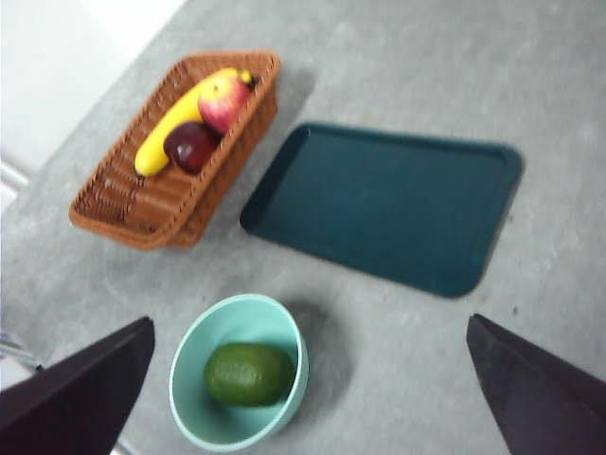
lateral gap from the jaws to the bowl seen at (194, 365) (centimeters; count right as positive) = -10
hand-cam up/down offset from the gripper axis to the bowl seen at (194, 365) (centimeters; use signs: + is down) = 17
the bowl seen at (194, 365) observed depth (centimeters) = 37
